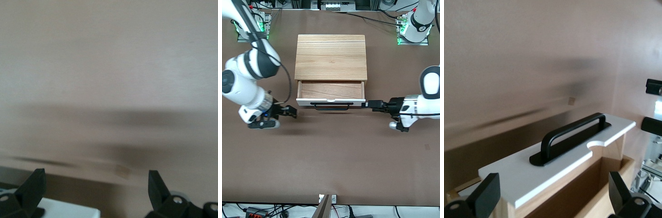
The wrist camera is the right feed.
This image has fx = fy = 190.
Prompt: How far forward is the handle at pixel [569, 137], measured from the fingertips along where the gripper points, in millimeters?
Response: 166 mm.

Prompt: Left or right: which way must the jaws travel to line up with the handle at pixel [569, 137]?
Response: Right.

